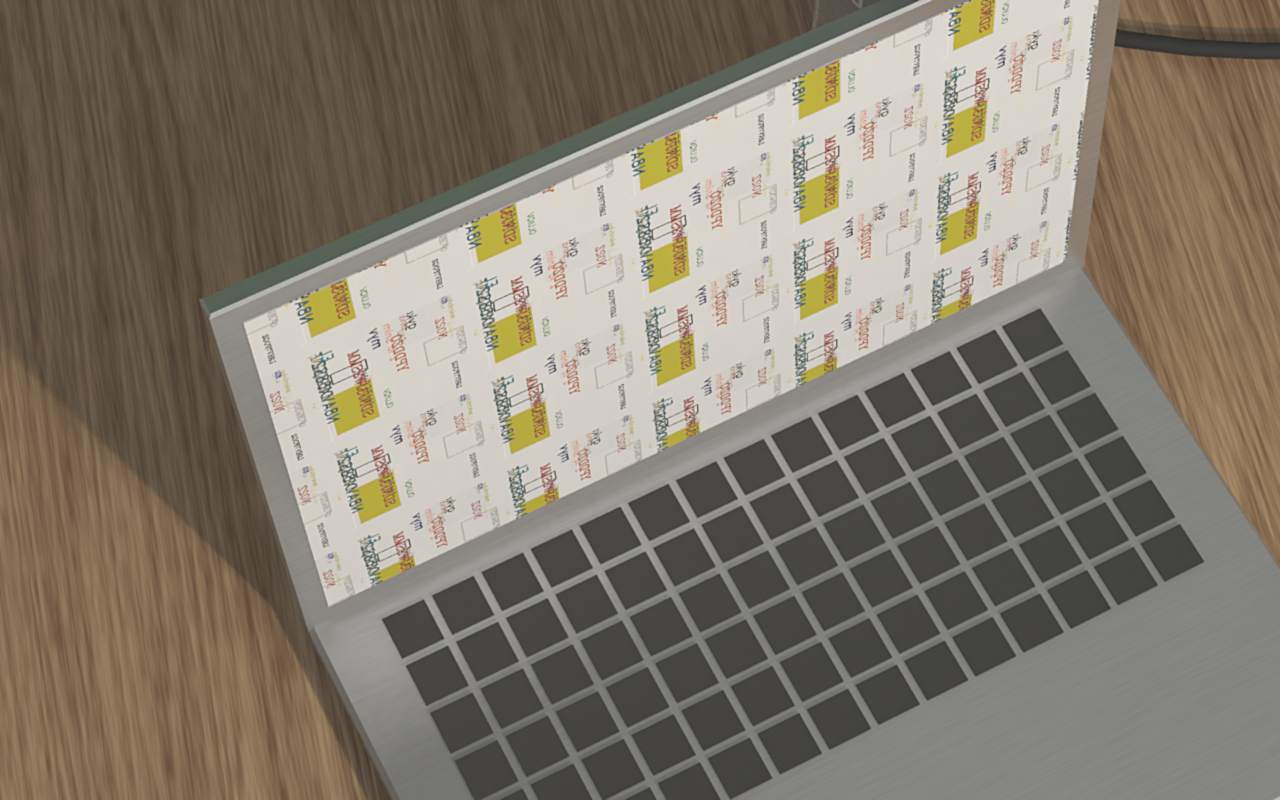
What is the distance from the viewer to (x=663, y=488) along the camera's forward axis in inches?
39.46

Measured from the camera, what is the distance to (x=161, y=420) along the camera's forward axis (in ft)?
3.362

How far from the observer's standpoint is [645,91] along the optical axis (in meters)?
1.086

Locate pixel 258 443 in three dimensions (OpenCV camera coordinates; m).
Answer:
(-0.117, 0.013, 0.880)

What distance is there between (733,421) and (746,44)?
0.168m

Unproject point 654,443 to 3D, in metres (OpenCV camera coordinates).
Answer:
(0.005, 0.015, 0.994)

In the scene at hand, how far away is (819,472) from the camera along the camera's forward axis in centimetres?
100.6

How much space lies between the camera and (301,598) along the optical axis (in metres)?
0.962

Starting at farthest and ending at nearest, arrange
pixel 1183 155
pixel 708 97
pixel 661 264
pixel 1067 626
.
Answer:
pixel 1183 155 > pixel 1067 626 > pixel 661 264 > pixel 708 97

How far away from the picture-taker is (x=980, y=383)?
1.022 meters

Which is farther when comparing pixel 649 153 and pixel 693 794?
pixel 693 794

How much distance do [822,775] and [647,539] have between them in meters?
0.103

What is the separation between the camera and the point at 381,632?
97.9 cm

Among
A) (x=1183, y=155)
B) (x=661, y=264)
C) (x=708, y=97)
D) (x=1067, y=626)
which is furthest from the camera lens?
(x=1183, y=155)

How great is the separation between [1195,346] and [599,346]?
9.62 inches

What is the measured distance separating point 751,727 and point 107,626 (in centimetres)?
22.6

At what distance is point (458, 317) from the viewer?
878mm

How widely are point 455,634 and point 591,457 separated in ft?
0.251

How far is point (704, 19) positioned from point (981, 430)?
0.668 feet

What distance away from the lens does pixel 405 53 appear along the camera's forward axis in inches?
42.99

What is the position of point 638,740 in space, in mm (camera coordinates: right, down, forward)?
(-1, 115, 963)

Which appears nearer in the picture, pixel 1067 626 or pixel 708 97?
pixel 708 97

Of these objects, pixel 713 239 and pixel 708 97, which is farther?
pixel 713 239
